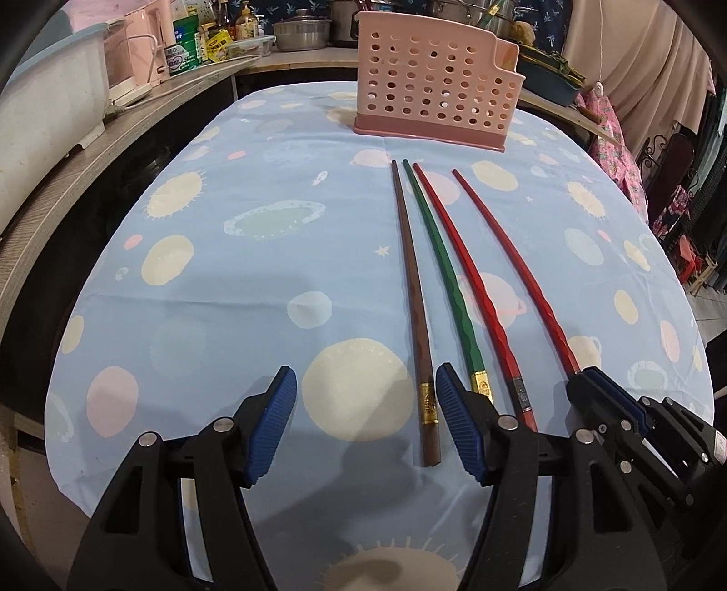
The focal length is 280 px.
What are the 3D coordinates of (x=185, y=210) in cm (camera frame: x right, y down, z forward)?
(-15.3, -7.2, 19.5)

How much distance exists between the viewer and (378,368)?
134mm

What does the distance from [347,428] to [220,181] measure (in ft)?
0.757

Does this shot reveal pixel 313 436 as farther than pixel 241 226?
No

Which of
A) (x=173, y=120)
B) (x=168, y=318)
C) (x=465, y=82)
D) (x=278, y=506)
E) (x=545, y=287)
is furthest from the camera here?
(x=173, y=120)

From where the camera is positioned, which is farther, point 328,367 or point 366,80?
point 366,80

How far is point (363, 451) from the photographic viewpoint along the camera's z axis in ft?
0.363

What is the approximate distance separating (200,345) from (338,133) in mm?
258

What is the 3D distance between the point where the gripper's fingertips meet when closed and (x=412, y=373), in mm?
24

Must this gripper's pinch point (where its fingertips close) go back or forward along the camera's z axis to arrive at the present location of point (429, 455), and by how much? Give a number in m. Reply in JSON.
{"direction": "back", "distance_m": 0.022}

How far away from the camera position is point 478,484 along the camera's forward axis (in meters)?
0.101

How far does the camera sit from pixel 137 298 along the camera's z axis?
0.146m

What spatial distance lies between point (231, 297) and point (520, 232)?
0.217 meters

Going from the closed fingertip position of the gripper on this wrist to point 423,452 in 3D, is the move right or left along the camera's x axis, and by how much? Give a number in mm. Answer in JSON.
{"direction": "right", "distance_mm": 27}

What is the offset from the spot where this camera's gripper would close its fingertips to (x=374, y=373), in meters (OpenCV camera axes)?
(0.005, 0.004, 0.002)

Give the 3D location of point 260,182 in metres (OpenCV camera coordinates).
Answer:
(-0.090, -0.097, 0.215)

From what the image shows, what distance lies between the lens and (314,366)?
0.435 ft

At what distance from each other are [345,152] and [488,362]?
22.2 cm

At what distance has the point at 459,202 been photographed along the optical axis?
0.211 meters

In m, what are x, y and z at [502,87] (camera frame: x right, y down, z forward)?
(0.149, -0.223, 0.212)

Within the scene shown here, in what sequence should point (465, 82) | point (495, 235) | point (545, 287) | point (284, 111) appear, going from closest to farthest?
point (545, 287) → point (495, 235) → point (465, 82) → point (284, 111)

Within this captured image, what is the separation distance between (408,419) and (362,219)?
13.4cm

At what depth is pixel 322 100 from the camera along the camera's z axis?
353 millimetres

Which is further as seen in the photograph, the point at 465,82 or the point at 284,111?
the point at 284,111

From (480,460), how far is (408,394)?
0.208ft

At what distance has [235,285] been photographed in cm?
15.6

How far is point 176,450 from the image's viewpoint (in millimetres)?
64
